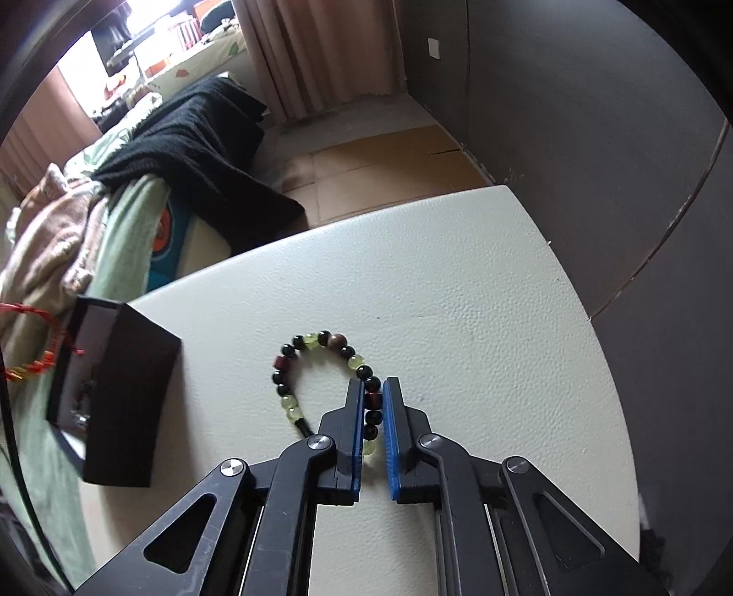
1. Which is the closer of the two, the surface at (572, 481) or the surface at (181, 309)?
the surface at (572, 481)
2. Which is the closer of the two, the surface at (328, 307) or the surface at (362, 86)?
the surface at (328, 307)
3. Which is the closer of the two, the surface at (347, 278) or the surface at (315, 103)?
the surface at (347, 278)
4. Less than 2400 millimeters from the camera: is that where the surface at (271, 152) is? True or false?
true
